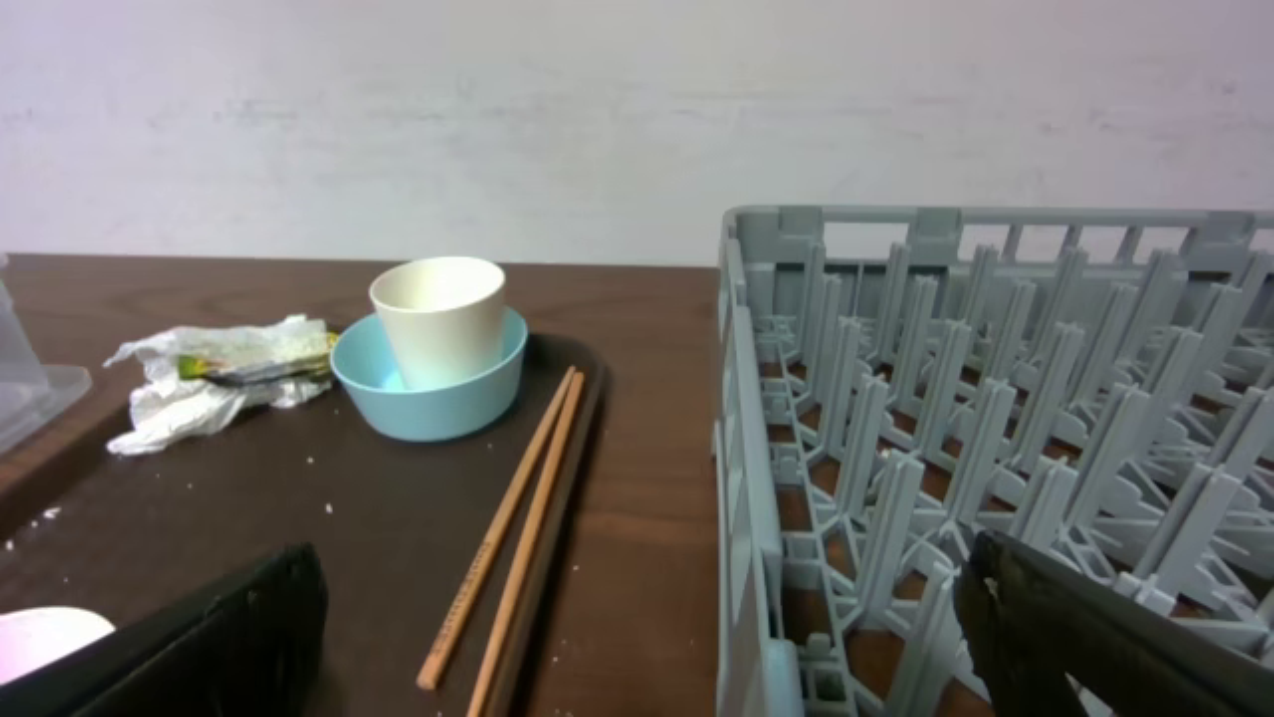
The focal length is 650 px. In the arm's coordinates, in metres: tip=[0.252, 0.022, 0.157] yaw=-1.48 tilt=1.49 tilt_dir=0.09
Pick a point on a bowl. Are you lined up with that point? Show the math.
Bowl: pixel (413, 415)
Spot straight below the gripper: below the picture
Offset right in the picture ≈ -0.131 m
Offset up in the picture ≈ 0.237 m
Picture right, in the arm's axes = (cos(yaw), sin(yaw)) = (cos(-1.48), sin(-1.48)) = (0.091, -0.996)
Picture up, in the arm's axes = (-sin(yaw), cos(yaw)) = (0.996, 0.091)
Move = offset right * picture right + offset up * picture up = -0.131 * (0.091, -0.996) + 0.237 * (0.996, 0.091) = (0.224, 0.152) m
Goal = tip + move = (0.252, 0.022) + (0.224, 0.152) = (0.476, 0.174) m
Length of the move = sqrt(0.224^2 + 0.152^2) = 0.271 m
Lined up (within 0.02 m)? 0.271 >= 0.02, so no
